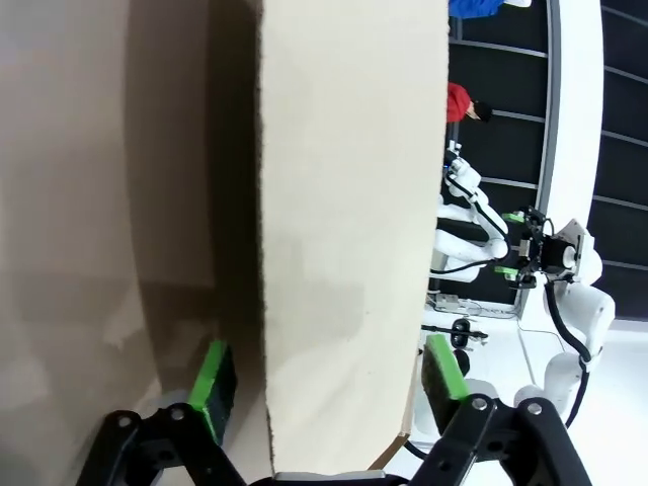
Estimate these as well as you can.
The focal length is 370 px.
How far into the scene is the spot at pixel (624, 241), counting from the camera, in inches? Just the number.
152
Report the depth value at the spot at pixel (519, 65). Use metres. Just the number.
3.57
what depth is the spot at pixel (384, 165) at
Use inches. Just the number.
5
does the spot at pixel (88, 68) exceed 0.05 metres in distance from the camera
Yes.
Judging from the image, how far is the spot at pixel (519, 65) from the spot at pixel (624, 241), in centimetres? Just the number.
278
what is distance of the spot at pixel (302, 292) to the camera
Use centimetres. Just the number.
11
